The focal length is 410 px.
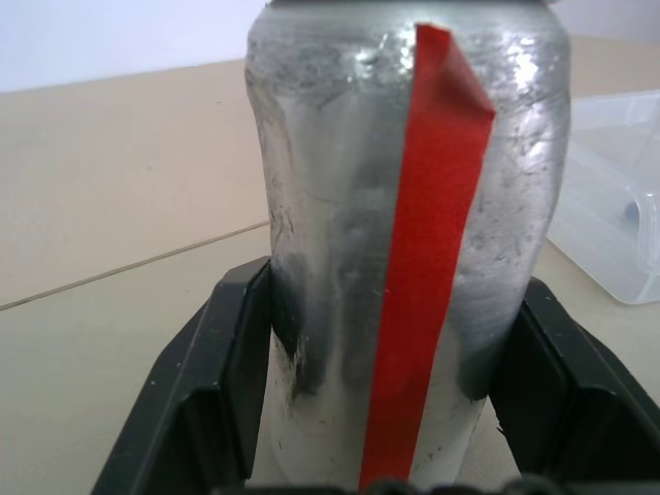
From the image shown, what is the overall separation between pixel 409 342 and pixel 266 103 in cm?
4.5

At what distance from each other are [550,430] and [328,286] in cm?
4.3

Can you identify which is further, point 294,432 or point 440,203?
point 294,432

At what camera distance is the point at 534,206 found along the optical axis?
61 millimetres

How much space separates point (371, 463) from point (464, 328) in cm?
3.6

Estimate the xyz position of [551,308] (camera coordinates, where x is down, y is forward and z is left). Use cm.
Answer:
(1.1, 7.2, -3.9)

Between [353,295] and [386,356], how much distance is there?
0.01 m

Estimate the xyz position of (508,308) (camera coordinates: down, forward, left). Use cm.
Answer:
(1.0, 6.7, -2.9)

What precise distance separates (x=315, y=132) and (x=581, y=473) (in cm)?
6.9

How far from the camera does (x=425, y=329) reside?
0.06m

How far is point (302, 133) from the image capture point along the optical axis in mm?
59

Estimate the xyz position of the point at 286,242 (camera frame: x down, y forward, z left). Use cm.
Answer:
(-0.1, 7.0, 0.9)

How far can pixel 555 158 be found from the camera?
0.06 metres

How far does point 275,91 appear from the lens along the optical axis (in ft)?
0.20

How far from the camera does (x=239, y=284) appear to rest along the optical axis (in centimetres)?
7.8

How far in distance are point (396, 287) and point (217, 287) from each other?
0.121 ft

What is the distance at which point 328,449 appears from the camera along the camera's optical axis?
81mm

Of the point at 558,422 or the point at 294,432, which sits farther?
the point at 294,432

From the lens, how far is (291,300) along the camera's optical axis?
0.07 m

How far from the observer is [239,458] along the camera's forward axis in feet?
0.23

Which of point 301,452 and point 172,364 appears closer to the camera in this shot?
point 172,364
